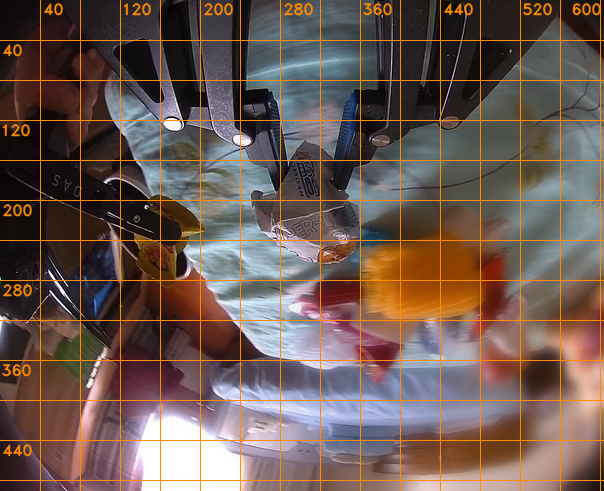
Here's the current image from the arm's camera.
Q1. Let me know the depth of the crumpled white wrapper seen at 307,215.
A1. 10.1 cm

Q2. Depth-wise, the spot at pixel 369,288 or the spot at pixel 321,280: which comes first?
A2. the spot at pixel 369,288

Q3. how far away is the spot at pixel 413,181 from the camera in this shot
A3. 14.4 cm

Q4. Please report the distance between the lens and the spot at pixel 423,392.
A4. 40.4 cm

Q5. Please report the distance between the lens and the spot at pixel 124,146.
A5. 19.7 cm

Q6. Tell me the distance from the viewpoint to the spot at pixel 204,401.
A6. 180.6 cm

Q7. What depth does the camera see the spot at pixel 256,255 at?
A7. 22.7 cm

